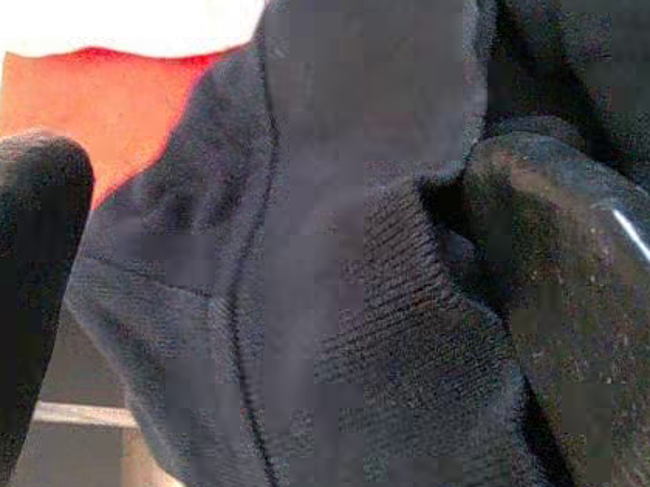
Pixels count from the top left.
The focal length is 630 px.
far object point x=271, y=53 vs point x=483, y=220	point x=271, y=53
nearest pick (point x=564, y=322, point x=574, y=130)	point x=564, y=322
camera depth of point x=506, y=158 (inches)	3.4
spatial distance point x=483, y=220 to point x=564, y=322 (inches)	0.7
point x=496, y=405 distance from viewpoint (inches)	3.6
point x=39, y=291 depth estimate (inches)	2.9
